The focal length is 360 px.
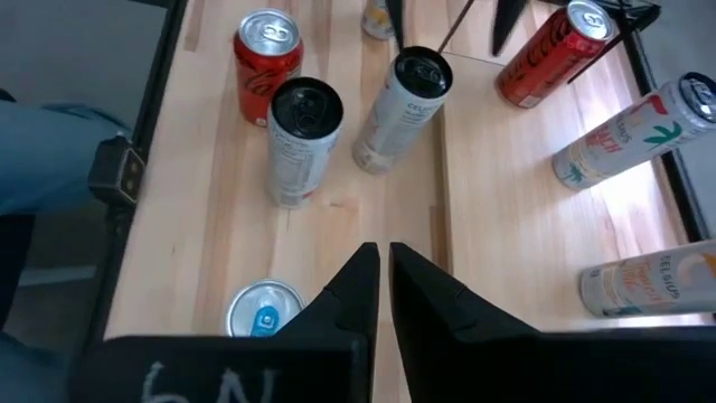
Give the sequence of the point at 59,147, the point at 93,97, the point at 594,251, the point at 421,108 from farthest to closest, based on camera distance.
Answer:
the point at 93,97
the point at 59,147
the point at 594,251
the point at 421,108

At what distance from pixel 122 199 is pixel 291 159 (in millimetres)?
173

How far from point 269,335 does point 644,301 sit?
1.097 ft

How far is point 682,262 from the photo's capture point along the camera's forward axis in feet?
0.98

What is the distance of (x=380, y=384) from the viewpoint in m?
0.36

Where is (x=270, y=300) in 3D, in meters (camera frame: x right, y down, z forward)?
(-0.056, 0.067, 0.239)

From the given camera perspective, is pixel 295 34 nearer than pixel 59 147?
Yes

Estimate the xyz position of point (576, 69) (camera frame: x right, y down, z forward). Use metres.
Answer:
(0.245, -0.142, 0.399)

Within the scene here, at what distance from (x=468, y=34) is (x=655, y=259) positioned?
408 millimetres

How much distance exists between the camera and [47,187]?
604 millimetres

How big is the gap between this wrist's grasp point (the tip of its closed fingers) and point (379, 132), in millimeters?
274

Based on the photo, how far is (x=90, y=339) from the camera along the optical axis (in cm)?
31.7

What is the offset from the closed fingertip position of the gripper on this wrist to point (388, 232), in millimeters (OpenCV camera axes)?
(27, 20, 309)

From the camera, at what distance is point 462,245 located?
384mm

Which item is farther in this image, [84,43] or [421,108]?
[84,43]

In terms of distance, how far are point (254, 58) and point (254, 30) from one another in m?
0.03

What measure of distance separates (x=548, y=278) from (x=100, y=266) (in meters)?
0.46

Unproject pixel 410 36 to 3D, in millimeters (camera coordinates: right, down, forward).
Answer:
(81, -241, 538)

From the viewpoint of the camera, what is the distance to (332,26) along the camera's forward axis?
0.51 meters

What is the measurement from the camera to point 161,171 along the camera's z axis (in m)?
0.38

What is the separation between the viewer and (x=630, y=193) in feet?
1.73

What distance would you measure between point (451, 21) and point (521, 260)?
0.39 m

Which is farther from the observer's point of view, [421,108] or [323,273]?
[323,273]

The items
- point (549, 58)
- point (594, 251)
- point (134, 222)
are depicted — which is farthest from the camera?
point (594, 251)

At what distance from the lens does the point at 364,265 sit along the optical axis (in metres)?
0.09

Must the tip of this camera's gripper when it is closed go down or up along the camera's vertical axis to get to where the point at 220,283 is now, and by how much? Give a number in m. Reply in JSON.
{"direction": "down", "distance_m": 0.065}

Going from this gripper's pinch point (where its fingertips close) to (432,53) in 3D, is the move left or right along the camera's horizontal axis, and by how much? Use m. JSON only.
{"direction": "right", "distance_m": 0.057}
